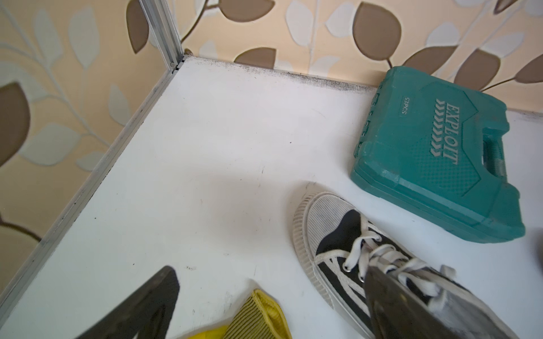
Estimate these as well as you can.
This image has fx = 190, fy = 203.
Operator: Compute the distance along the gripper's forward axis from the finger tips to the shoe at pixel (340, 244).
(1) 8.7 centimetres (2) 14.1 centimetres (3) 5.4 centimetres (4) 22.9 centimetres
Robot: 1
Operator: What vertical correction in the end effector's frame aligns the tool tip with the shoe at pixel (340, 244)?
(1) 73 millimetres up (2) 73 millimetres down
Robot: 2
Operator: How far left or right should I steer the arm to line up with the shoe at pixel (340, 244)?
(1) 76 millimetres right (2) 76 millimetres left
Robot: 1
